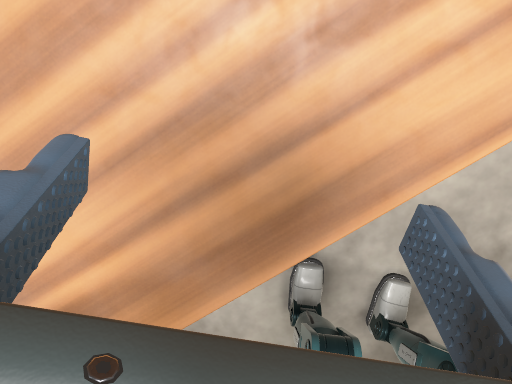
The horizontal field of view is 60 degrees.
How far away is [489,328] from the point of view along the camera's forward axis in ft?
0.35

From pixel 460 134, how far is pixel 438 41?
67 millimetres

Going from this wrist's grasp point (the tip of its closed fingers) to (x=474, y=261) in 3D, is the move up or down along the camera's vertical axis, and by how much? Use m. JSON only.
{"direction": "down", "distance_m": 0.018}

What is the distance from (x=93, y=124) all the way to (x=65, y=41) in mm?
58

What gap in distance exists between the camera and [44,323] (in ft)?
0.20

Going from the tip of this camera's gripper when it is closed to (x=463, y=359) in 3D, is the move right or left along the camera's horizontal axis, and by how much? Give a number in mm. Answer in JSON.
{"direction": "right", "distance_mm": 53}

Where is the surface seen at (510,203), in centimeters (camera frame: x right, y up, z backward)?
(70.1, -3.2, -123.4)

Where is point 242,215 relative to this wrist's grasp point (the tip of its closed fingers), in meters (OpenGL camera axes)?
(-0.010, -0.016, -0.193)

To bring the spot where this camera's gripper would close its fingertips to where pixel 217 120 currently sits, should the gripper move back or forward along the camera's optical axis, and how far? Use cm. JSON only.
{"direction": "forward", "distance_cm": 16.8}

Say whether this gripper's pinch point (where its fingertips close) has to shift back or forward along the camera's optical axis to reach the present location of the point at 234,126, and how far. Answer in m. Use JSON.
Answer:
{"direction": "forward", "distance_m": 0.169}

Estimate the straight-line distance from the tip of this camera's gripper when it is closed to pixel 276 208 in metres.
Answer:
0.19

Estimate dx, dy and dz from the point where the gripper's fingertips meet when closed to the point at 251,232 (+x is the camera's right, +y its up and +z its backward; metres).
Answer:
(-0.003, -0.030, -0.198)

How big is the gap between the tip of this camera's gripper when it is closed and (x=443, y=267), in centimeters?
6.3

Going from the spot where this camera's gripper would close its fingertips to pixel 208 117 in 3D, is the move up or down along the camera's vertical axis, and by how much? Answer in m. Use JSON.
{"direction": "up", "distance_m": 0.055}

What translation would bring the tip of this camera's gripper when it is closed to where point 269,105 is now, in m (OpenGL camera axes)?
(0.010, 0.063, -0.163)

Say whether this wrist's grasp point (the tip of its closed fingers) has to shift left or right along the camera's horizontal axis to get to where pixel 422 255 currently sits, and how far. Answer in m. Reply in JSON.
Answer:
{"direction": "right", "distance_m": 0.054}

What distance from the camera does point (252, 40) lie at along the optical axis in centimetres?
30.1

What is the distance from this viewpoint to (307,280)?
1.28m

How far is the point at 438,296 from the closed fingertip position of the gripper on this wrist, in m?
0.07

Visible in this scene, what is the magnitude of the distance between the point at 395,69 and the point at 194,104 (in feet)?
0.46
